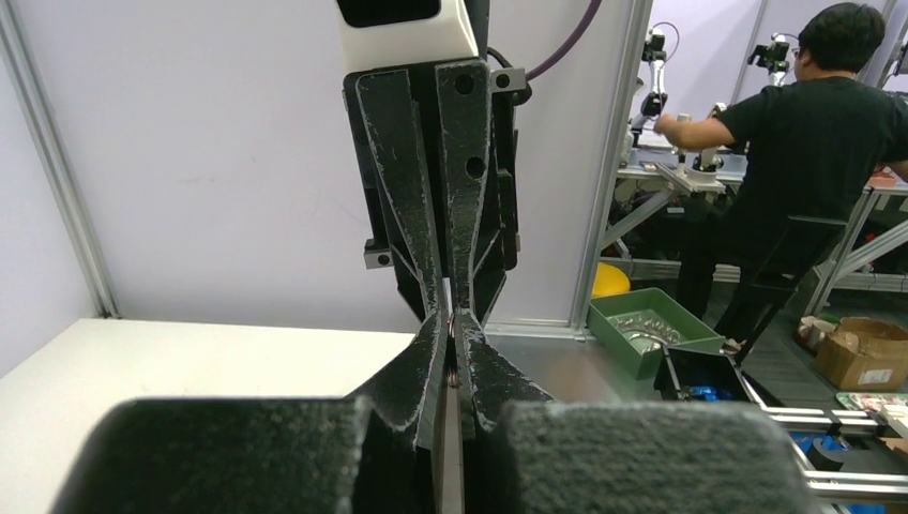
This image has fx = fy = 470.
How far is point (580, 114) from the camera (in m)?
0.804
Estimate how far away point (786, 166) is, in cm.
152.5
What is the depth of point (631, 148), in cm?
237.9
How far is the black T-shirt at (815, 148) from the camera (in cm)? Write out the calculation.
Real span ≈ 44.9 cm
Endpoints: (809, 80), (821, 217)
Apparent span = √((821 − 809)² + (217 − 80)²) = 138 px
Depth = focal length × real span ÷ apparent span = 470 × 44.9 ÷ 138 = 152.9 cm
